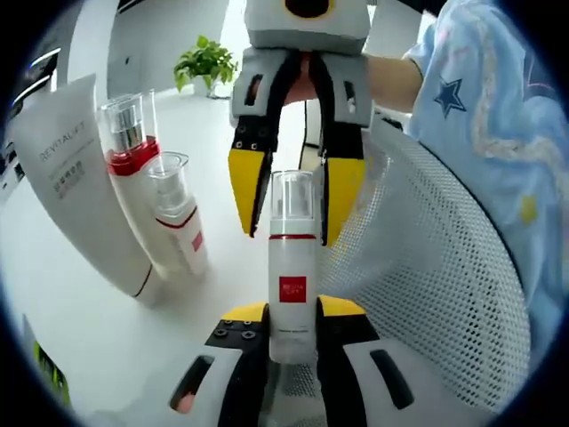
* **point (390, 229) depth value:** 6.4 inches
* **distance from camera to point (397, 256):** 5.8 inches
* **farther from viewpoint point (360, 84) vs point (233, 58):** point (233, 58)
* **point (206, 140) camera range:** 15.3 inches
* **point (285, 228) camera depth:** 4.0 inches
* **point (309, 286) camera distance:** 3.7 inches
